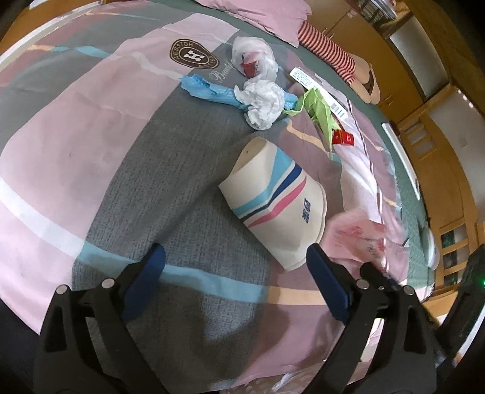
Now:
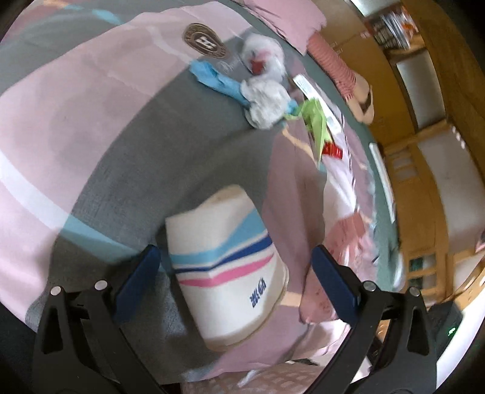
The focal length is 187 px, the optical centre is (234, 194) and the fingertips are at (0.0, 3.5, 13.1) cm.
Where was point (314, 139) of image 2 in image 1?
[322, 130]
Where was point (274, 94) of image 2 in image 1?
[267, 93]
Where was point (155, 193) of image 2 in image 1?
[163, 209]
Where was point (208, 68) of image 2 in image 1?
[199, 81]
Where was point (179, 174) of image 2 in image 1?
[184, 187]
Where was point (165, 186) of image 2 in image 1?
[171, 201]
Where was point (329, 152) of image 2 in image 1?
[339, 140]
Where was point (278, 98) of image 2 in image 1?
[272, 96]
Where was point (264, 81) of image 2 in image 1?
[256, 82]
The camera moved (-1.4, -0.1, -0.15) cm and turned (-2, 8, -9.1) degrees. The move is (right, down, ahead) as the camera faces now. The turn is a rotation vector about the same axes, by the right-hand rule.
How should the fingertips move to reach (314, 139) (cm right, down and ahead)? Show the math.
Same point in image 1: (322, 130)
Lens distortion: too large to triangulate
Depth ≈ 26.7 cm
Right of the camera ≈ 12.7 cm
Down from the camera ≈ -8.7 cm
Offset = (right, down, depth) - fingertips = (12.7, -8.7, 26.7) - (0.0, 3.5, 13.1) = (12.7, -12.2, 13.6) cm
Between the fingers? no
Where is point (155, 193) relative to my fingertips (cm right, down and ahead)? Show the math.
Same point in image 1: (163, 209)
Lens distortion: small
Corrected for the turn = (163, 209) rotated by (2, -8, 9.1) degrees = (130, 189)
Shift in x = 130 - 155 = -25 px
Pixels from centre = 130 - 234 = -104 px
Depth = (focal length × move right - pixels from centre × move ahead) / shift = (187 × (-1.4) - (-104) × (-0.15)) / (-25) = (-261.8 - 15.6) / (-25) = -277.4 / (-25) = 11.1 cm
Right of the camera ≈ -5.0 cm
Down from the camera ≈ -0.1 cm
Offset = (right, down, depth) - fingertips = (-5.0, -0.1, 11.1) - (0.0, 3.5, 13.1) = (-5.0, -3.6, -2.0) cm
Between the fingers? no
